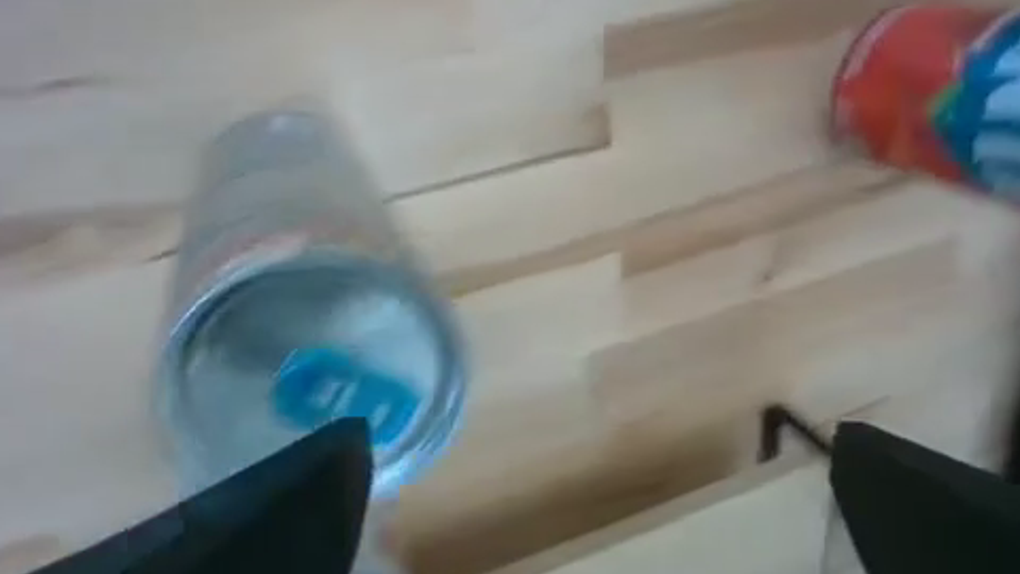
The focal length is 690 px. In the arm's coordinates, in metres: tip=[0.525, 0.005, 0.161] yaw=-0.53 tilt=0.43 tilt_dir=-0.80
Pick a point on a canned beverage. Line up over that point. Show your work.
Canned beverage: pixel (311, 326)
Spot straight below the gripper: (388, 200)
Error right in the image ≈ -0.039 m
Error up in the image ≈ 0.018 m, after correcting for the viewing angle (in raw pixels, the point is below the landing spot)
Image right, in the arm's axes = (cos(yaw), sin(yaw)) = (cos(-0.53), sin(-0.53)) = (0.863, -0.506)
Image up, in the arm's axes = (-sin(yaw), cos(yaw)) = (0.506, 0.863)
Move = error right × image right + error up × image up = -0.039 × (0.863, -0.506) + 0.018 × (0.506, 0.863) = (-0.025, 0.035) m
Goal = tip + move = (0.525, 0.005) + (-0.025, 0.035) = (0.500, 0.040) m
Length of the move = √((-0.025)² + 0.035²) = 0.043 m
Lined up before the move (within 0.02 m)? 0.043 ≥ 0.02, so no
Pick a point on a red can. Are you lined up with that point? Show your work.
Red can: pixel (1006, 100)
Spot straight below the gripper: (388, 200)
Error right in the image ≈ 0.180 m
Error up in the image ≈ 0.033 m
Image right, in the arm's axes = (cos(yaw), sin(yaw)) = (cos(-0.53), sin(-0.53)) = (0.863, -0.506)
Image up, in the arm's axes = (-sin(yaw), cos(yaw)) = (0.506, 0.863)
Move = error right × image right + error up × image up = 0.180 × (0.863, -0.506) + 0.033 × (0.506, 0.863) = (0.172, -0.063) m
Goal = tip + move = (0.525, 0.005) + (0.172, -0.063) = (0.697, -0.058) m
Length of the move = √(0.172² + (-0.063)²) = 0.183 m
Lined up (within 0.02 m)? 0.183 ≥ 0.02, so no
